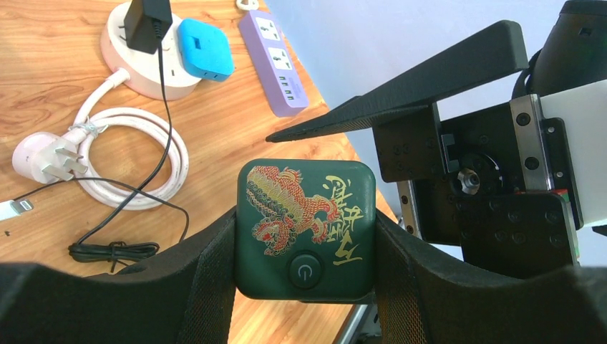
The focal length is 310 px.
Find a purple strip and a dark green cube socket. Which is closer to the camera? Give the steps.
Purple strip: pixel (279, 65), depth ≈ 44.4 cm
Dark green cube socket: pixel (306, 226), depth ≈ 11.8 cm
Comparison: 11.8 < 44.4
Closer to the camera: dark green cube socket
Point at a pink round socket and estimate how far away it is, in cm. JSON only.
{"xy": [154, 74], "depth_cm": 30.3}
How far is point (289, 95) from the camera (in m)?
0.44
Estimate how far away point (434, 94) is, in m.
0.14
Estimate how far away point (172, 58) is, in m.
0.32
